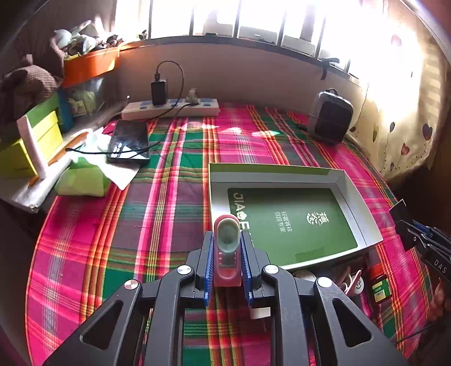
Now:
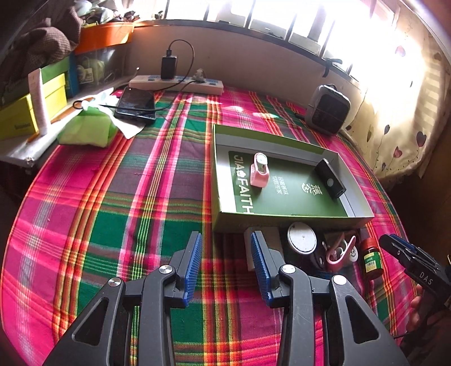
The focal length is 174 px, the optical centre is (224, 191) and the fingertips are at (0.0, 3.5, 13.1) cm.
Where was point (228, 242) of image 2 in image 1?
[230, 293]
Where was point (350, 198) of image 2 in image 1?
[358, 219]
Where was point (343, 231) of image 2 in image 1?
[350, 260]
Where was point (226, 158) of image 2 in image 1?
[225, 198]
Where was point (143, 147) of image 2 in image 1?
[140, 194]
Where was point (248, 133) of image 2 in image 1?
[245, 167]
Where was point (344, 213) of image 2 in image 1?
[352, 238]
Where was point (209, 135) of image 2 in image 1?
[206, 171]
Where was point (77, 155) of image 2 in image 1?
[77, 206]
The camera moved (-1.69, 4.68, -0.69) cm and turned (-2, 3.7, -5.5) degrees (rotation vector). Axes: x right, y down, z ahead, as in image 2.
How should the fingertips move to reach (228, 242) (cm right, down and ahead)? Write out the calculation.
In image 1: (230, 293)
Lens distortion: too large to triangulate
Depth by eye ≈ 16.3 cm
Right of the camera ≈ 0.3 cm
Down from the camera ≈ 5.0 cm
From the fingertips = (right, down, depth) - fingertips = (0.3, 5.0, 16.3) - (0.0, 3.5, 13.1) = (0.3, 1.5, 3.2) cm
If I closed now, would that point be between the fingertips? no
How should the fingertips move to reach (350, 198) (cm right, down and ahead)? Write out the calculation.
In image 1: (358, 219)
Lens distortion: too large to triangulate
Depth by eye ≈ 24.4 cm
Right of the camera ≈ 21.7 cm
Down from the camera ≈ 1.3 cm
From the fingertips = (right, down, depth) - fingertips = (21.7, 1.3, 24.4) - (0.0, 3.5, 13.1) = (21.7, -2.2, 11.3) cm
If I closed now, would that point be between the fingertips? no
